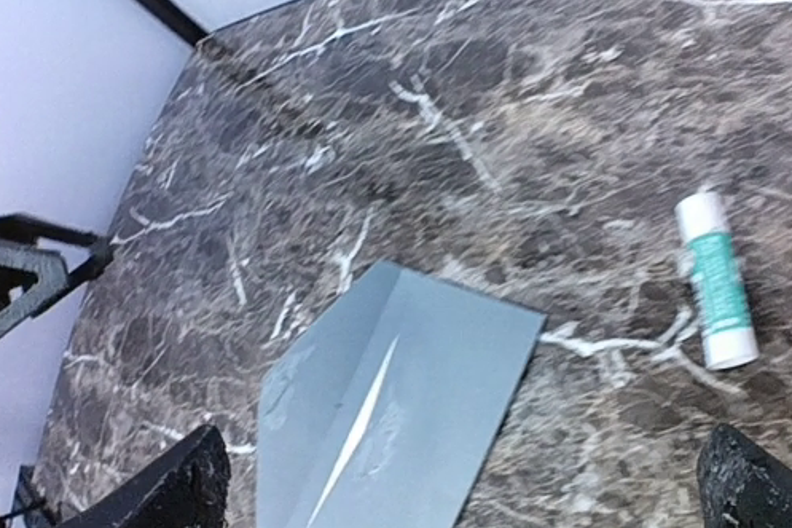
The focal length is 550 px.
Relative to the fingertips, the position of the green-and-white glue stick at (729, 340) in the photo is higher.
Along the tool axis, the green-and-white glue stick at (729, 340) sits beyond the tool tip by 4.4 in.
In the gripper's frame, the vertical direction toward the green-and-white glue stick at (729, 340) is down.
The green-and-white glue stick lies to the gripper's right.
